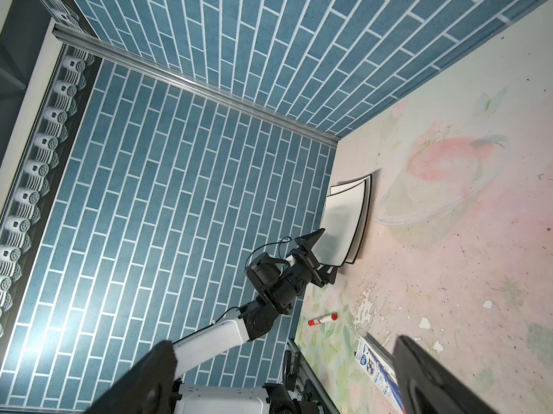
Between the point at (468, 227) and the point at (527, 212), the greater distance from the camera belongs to the point at (468, 227).
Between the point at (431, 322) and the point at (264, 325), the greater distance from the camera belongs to the point at (264, 325).
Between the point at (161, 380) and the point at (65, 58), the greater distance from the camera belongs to the point at (65, 58).
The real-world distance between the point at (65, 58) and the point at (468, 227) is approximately 1.105 meters.
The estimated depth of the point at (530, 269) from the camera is 0.265 meters.
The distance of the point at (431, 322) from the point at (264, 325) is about 0.297 meters.
